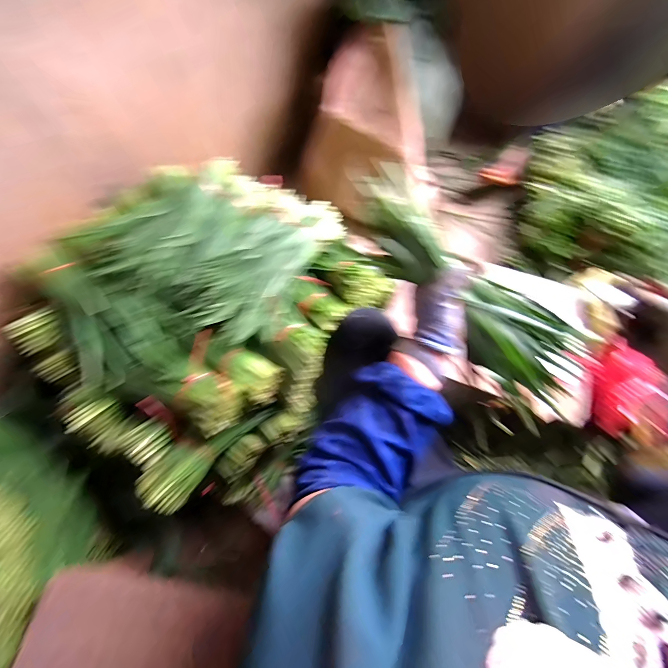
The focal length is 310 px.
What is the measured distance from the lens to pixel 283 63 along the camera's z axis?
110.1 cm

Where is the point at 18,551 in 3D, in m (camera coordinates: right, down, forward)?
(-0.616, 0.425, 0.609)

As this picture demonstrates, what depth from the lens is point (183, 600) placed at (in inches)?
21.31

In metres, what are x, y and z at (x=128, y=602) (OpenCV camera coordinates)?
(-0.341, 0.444, 0.517)

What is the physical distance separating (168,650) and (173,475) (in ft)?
0.838

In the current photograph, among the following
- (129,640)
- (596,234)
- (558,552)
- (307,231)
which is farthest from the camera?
(596,234)

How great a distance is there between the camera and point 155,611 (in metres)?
0.513

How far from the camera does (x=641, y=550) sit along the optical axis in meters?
0.238

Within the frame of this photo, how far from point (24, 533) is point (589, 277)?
142.7 cm

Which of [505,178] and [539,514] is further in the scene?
[505,178]

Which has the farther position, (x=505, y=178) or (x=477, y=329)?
(x=505, y=178)

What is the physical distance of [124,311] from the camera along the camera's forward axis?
0.690m

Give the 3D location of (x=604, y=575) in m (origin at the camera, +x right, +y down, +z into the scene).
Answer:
(0.183, 0.164, 0.211)

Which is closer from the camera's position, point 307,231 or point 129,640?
point 129,640

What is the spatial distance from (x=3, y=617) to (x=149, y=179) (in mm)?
960

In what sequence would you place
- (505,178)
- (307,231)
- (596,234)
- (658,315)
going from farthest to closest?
(505,178) > (596,234) > (307,231) > (658,315)

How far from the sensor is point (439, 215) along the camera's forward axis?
3.959 feet

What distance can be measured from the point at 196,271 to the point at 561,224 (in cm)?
110.4

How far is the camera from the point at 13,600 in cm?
56.2

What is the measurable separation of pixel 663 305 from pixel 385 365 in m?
0.342

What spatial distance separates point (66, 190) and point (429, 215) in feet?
3.673

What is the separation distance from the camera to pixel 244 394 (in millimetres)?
625

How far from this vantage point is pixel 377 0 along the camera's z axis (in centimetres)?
97.2
